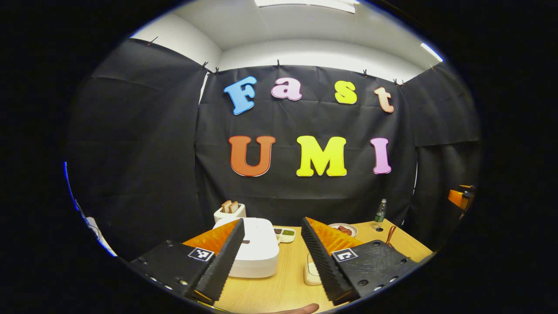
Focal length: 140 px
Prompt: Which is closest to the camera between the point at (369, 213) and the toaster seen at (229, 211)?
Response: the toaster seen at (229, 211)

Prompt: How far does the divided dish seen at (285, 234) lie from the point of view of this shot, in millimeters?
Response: 673 mm

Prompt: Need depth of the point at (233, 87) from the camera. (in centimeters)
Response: 98.4 cm

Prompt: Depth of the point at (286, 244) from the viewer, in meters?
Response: 0.591 m

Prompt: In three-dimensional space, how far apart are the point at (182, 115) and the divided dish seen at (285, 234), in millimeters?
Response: 1107 mm

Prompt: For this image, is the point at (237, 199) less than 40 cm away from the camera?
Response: no

